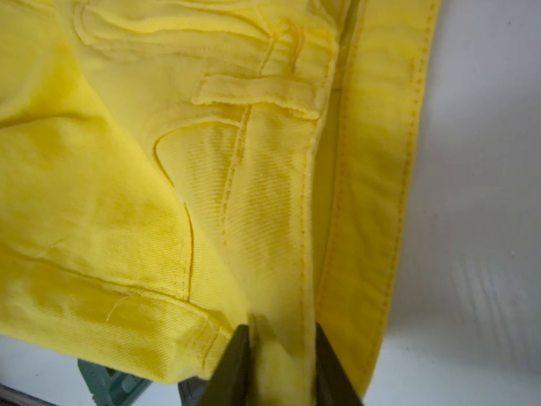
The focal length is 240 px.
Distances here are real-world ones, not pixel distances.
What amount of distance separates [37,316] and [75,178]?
0.282 feet

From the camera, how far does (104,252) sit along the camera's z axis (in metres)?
0.157

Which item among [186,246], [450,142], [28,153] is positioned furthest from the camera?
[28,153]

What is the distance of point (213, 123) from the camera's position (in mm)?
102

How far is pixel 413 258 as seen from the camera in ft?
0.361

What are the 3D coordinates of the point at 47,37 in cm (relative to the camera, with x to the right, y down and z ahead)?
(-17.2, -11.8, 18.6)

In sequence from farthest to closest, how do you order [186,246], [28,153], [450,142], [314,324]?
[28,153]
[186,246]
[450,142]
[314,324]

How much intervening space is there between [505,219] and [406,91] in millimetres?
64

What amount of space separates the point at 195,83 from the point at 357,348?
0.138 meters

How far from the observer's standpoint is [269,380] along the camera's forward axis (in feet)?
0.249

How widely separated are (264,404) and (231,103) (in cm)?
10.3

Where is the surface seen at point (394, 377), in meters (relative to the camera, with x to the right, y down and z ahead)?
(0.061, 0.080, 0.117)

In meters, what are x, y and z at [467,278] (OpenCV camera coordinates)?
(0.085, 0.030, 0.102)

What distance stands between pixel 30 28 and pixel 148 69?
6.10 inches

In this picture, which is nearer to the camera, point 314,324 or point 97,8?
point 314,324

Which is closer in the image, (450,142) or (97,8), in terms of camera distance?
(450,142)

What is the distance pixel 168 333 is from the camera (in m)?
0.143

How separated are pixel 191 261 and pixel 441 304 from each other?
0.129 m

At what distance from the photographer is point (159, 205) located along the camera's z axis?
0.149 m

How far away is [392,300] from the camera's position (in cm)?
11.4

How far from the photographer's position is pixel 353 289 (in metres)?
0.115

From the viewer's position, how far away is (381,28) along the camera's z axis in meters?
0.107
